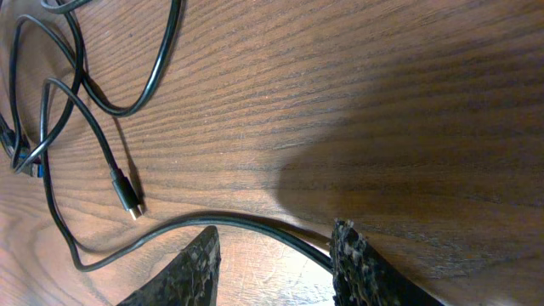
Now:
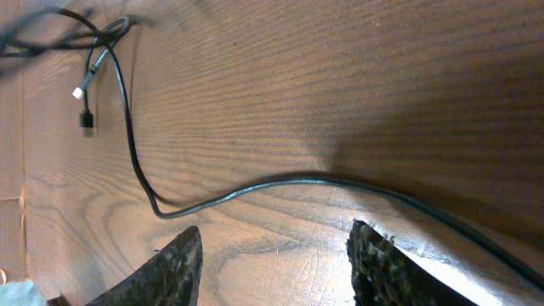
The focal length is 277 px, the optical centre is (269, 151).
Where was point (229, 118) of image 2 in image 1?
[136, 115]
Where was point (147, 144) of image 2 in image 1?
[61, 156]
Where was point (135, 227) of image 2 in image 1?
[62, 248]
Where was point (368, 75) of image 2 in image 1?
[253, 52]
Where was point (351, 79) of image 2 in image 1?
[239, 58]
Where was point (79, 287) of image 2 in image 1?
out of view
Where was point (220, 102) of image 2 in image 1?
[125, 99]
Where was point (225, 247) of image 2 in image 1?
[151, 252]
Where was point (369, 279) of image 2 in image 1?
on the gripper
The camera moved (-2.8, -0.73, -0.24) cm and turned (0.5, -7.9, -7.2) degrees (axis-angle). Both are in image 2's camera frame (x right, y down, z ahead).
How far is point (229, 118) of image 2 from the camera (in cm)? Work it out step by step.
Match in image 1: (136, 115)
Lens distortion: small
With the camera's turn undone = (136, 115) rotated by (-0.5, 7.9, 7.2) degrees = (185, 106)
Shift in x = 185 - 229 = -44 px
Pixels from centre = 185 - 269 = -84 px
Depth = (focal length * move right - pixels from centre * move ahead) / shift = (277 * (-2.8) - (-84) * (-0.24)) / (-44) = (-775.6 - 20.16) / (-44) = -795.76 / (-44) = 18.1 cm
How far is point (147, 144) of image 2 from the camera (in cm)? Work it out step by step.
Match in image 1: (61, 156)
Lens distortion: small
With the camera's turn undone = (61, 156) rotated by (-0.5, 7.9, 7.2) degrees = (116, 136)
Shift in x = 116 - 147 = -31 px
Pixels from centre = 116 - 269 = -153 px
Depth = (focal length * move right - pixels from centre * move ahead) / shift = (277 * (-2.8) - (-153) * (-0.24)) / (-31) = (-775.6 - 36.72) / (-31) = -812.32 / (-31) = 26.2 cm
